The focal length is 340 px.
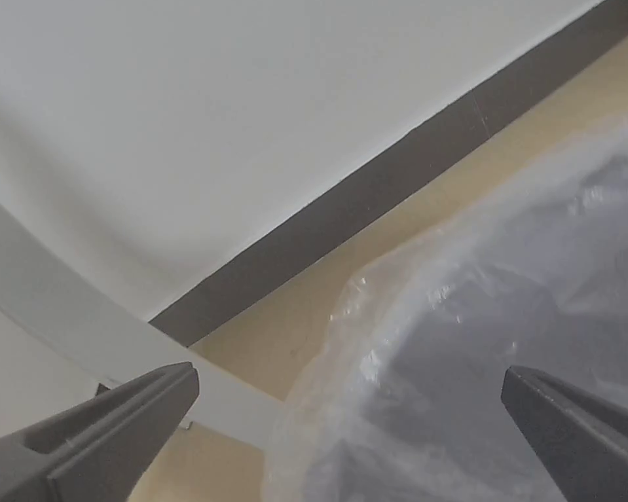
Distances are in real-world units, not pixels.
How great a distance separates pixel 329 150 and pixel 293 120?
0.223 ft

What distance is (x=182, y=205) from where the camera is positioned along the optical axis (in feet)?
1.576

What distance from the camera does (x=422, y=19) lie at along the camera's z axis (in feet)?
1.213

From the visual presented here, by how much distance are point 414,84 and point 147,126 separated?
0.371 m

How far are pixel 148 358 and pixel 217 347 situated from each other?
1.575 feet

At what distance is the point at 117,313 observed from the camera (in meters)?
0.118

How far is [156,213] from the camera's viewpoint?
1.580 ft

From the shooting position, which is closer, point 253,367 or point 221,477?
point 221,477

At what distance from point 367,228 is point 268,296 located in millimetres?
205

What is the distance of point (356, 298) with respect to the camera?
448 millimetres

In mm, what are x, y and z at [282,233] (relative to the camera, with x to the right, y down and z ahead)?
(-49, -27, 524)

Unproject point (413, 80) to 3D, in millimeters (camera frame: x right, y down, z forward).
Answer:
(137, -237, 419)

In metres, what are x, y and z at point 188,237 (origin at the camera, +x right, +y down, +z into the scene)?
(-0.195, -0.018, 0.512)

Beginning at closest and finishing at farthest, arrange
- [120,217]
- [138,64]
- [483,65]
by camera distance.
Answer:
[138,64], [483,65], [120,217]

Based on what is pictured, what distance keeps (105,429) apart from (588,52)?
725mm

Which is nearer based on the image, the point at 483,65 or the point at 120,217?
the point at 483,65

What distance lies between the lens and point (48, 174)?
1.372 ft

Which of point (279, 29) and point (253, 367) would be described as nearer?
point (279, 29)

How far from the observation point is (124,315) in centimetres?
12.0

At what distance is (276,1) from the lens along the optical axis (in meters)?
0.340

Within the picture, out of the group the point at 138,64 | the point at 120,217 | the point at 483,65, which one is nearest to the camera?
the point at 138,64

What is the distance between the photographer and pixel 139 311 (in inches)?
22.65
